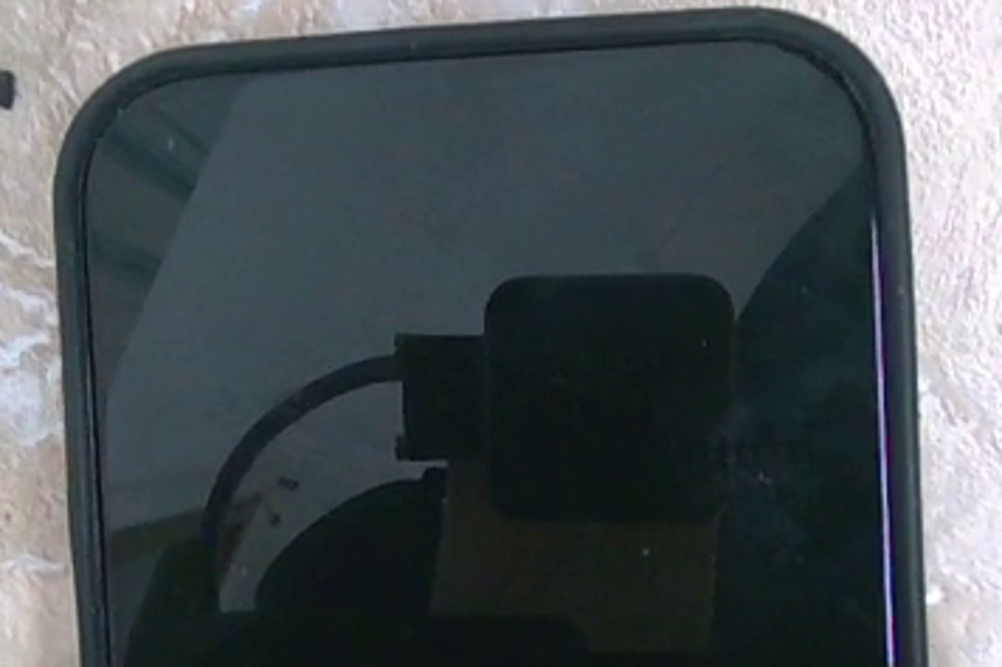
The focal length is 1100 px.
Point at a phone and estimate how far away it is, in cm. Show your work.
Position in the image: (491, 344)
Endpoints: (78, 592), (919, 555)
Span in pixels = √((919 − 78)² + (592 − 555)²) = 842 px
Actual span ≈ 7.7 cm
Distance = focal length × actual span ÷ span in pixels = 1100 × 7.7 ÷ 842 = 10.1 cm
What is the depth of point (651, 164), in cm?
9.7
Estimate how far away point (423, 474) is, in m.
0.10
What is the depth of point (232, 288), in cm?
10.0
